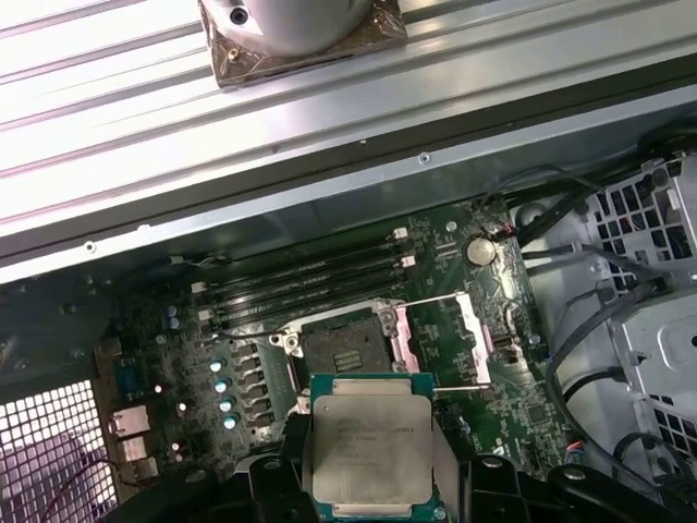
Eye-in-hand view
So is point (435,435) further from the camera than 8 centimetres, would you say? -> Yes
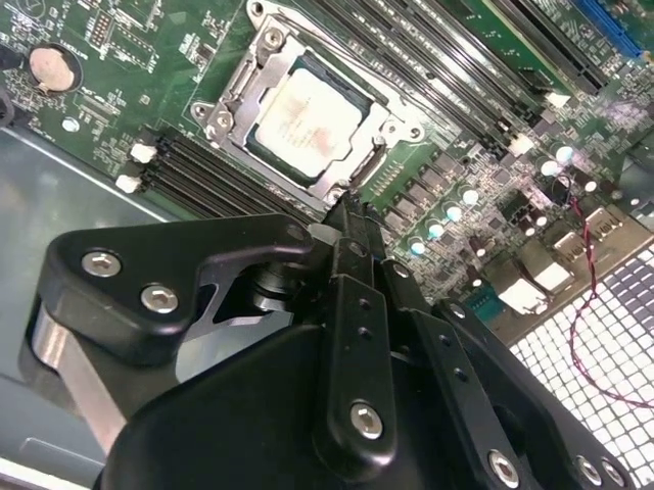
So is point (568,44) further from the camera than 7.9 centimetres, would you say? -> Yes
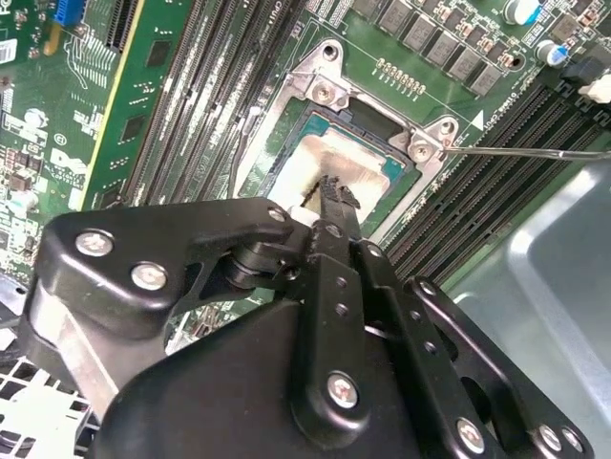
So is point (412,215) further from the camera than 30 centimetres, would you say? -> No
